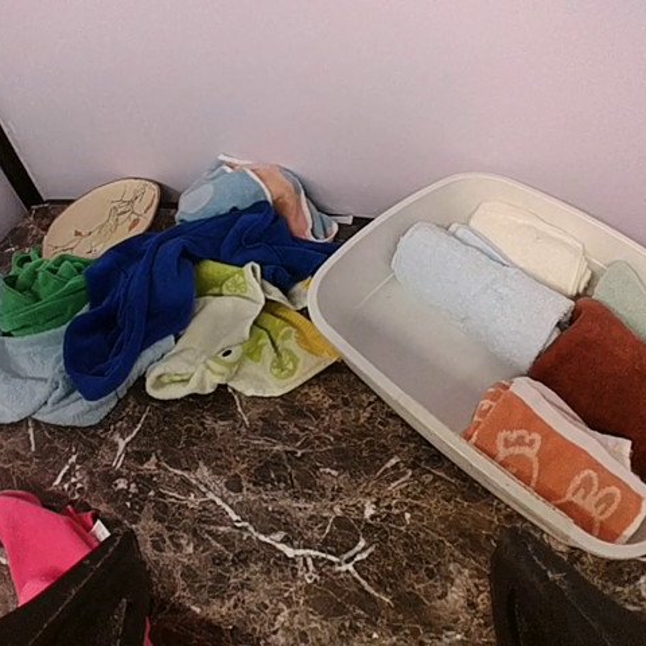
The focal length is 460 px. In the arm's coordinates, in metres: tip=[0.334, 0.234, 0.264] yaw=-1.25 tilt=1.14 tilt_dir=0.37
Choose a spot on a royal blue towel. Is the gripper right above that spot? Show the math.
Royal blue towel: at (139, 283)
Spot straight below the gripper: (362, 616)
Gap right in the picture ≈ -0.198 m
Gap up in the picture ≈ 0.284 m
Picture right, in the arm's axes = (cos(yaw), sin(yaw)) = (cos(-1.25), sin(-1.25)) = (0.315, -0.949)
Picture up, in the arm's axes = (-sin(yaw), cos(yaw)) = (0.949, 0.315)
Move = gap right · picture right + gap up · picture up = -0.198 · (0.315, -0.949) + 0.284 · (0.949, 0.315) = (0.207, 0.277) m
Target = tip + move = (0.334, 0.234) + (0.207, 0.277) = (0.541, 0.511) m
Distance to move = √(0.207² + 0.277²) = 0.346 m
Lined up (within 0.02 m)? 0.346 ≥ 0.02, so no
